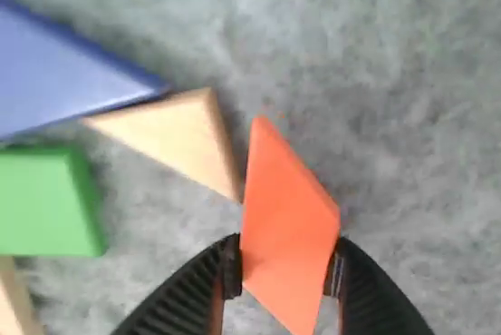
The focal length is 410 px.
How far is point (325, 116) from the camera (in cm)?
11.6
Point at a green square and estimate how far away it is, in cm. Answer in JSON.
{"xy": [45, 201], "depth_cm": 12.4}
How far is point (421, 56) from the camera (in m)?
0.107
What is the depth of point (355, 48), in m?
0.107
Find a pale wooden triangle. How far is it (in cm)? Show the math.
Pixel: (177, 138)
Edge pixels: (160, 163), (199, 89)
Apparent size = √((199 - 160)² + (163 - 89)²) = 84 px
Real size ≈ 2.4 cm
Distance from the camera = focal length · real size / apparent size = 410 · 2.4 / 84 = 11.7 cm
